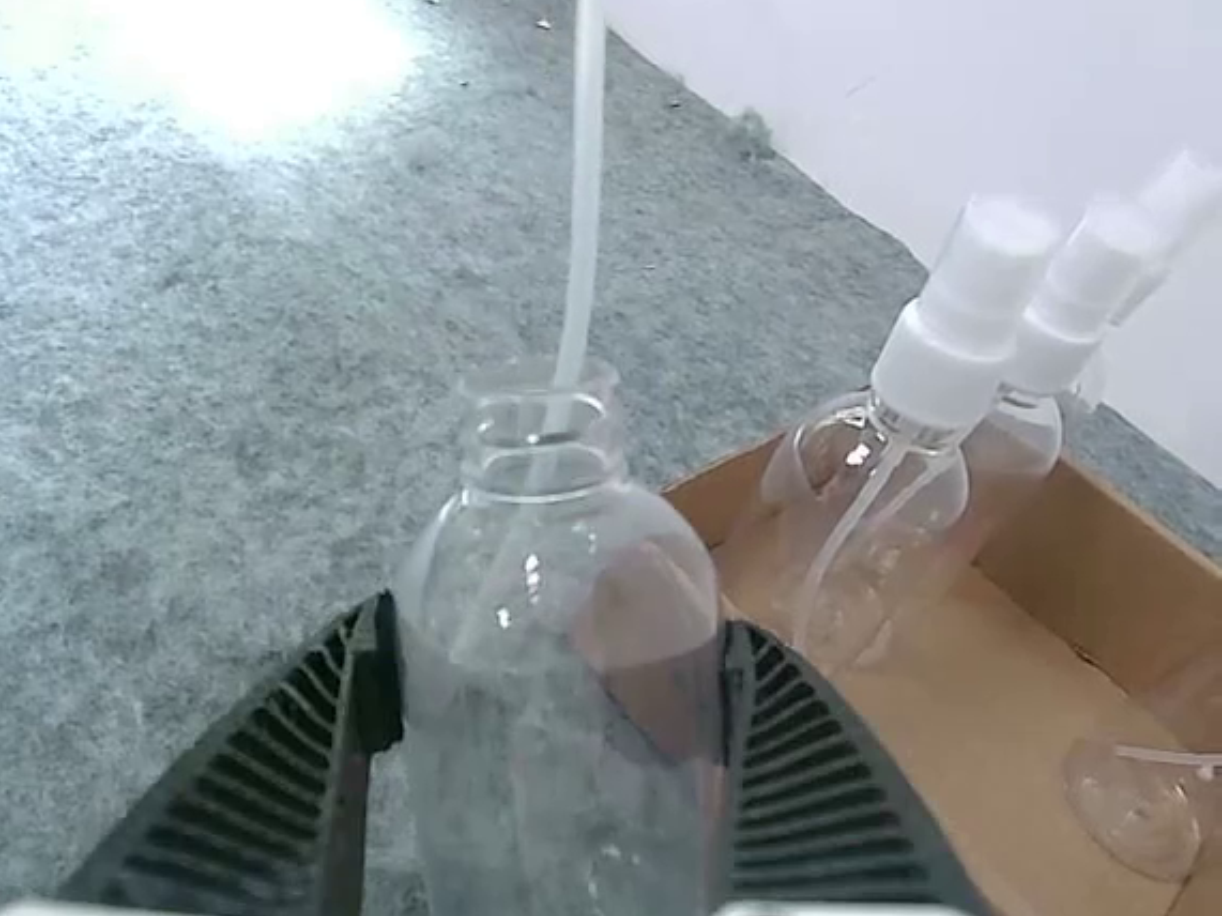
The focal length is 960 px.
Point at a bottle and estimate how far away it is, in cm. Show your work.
Pixel: (559, 591)
Opposite edges: (400, 662), (719, 655)
Apparent size = sqrt((719 - 400)^2 + (662 - 655)^2) = 319 px
Physical size ≈ 4.2 cm
Distance = focal length * physical size / apparent size = 960 * 4.2 / 319 = 12.6 cm
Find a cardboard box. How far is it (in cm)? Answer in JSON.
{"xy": [1081, 602], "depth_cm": 30.4}
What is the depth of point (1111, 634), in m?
0.300
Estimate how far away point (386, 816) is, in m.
0.219
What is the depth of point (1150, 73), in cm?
38.1
